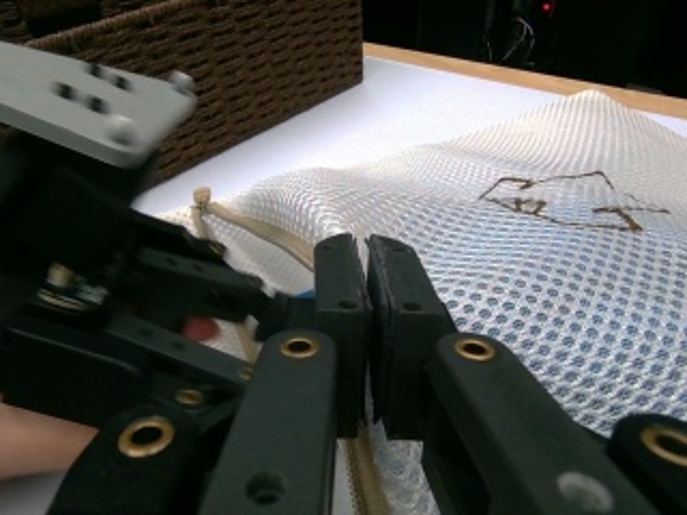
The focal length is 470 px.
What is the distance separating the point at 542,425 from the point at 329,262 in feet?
0.173

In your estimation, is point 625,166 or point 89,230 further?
point 625,166

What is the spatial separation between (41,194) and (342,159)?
0.271m

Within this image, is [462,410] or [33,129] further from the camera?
[33,129]

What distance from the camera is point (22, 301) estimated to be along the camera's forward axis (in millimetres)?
115

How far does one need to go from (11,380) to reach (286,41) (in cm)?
35.6

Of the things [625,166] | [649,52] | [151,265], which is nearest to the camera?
[151,265]

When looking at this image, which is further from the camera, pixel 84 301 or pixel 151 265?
pixel 151 265

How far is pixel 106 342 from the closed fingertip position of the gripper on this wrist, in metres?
0.068

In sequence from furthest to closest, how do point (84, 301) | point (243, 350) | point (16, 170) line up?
point (243, 350) → point (84, 301) → point (16, 170)

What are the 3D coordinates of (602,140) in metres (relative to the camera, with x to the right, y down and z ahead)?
(0.177, -0.080, 0.328)

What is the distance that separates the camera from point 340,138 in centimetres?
39.4

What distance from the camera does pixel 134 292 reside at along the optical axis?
164mm

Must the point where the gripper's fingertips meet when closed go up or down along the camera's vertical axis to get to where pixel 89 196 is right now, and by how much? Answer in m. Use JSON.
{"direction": "up", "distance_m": 0.023}

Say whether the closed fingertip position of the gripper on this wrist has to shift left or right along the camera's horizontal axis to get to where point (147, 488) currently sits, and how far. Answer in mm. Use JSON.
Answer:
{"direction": "left", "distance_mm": 24}

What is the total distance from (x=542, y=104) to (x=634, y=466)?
413 mm

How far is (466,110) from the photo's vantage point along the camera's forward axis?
0.415 metres

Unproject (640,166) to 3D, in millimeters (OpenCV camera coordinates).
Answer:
(188, -58, 304)

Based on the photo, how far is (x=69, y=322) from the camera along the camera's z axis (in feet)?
0.391

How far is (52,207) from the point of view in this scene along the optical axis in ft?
0.384

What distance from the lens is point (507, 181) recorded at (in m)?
0.292

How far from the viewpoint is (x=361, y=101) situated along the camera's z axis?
0.447 meters

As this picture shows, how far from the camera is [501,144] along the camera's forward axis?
33.7cm

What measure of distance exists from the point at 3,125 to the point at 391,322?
306 mm

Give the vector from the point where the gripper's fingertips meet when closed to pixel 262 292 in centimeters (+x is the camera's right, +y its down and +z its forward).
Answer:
(-3.5, 0.8, 7.1)

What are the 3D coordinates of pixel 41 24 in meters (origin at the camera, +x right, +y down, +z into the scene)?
(-0.308, -0.238, 0.457)

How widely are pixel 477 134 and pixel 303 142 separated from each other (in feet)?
0.461
